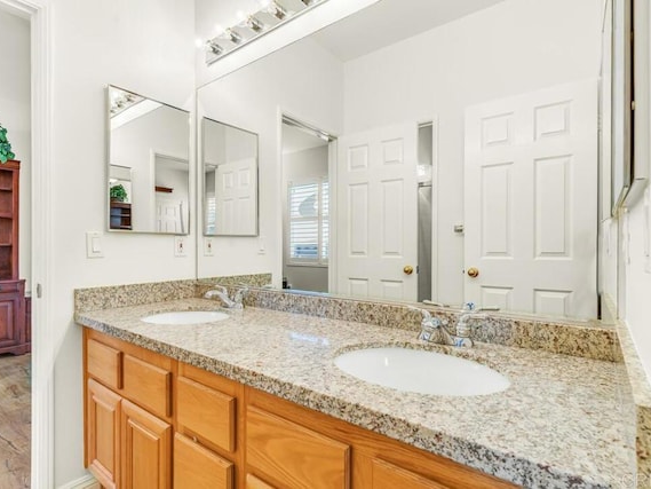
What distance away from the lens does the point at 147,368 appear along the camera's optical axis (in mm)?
1249

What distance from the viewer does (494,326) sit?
1128 millimetres

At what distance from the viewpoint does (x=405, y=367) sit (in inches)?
42.6

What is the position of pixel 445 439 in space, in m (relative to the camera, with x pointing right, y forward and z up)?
(0.19, 0.58, -0.30)

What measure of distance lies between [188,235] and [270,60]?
1.02 meters

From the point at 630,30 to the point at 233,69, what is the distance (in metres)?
1.79

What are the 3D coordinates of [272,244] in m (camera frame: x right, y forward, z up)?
(-0.26, 1.83, 0.00)

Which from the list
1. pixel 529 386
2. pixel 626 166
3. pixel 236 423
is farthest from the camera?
pixel 236 423

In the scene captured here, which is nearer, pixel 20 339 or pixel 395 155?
pixel 395 155

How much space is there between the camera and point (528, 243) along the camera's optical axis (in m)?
1.11

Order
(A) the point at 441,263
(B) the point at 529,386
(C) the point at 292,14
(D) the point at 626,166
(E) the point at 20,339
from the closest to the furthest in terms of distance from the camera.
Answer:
(D) the point at 626,166 → (B) the point at 529,386 → (A) the point at 441,263 → (C) the point at 292,14 → (E) the point at 20,339

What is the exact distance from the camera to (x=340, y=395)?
73 centimetres

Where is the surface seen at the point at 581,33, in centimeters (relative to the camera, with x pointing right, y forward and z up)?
(71, 104, 58)

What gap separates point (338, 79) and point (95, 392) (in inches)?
64.8

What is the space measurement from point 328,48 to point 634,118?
51.2 inches

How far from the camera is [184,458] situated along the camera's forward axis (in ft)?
3.61

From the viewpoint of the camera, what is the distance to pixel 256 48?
189 cm

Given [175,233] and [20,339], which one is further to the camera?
[20,339]

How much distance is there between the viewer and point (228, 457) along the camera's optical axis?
3.18 ft

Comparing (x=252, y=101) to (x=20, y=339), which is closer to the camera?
(x=252, y=101)

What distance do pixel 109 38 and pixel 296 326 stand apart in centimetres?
161

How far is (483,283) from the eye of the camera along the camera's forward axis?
1200mm

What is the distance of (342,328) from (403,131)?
0.74 metres
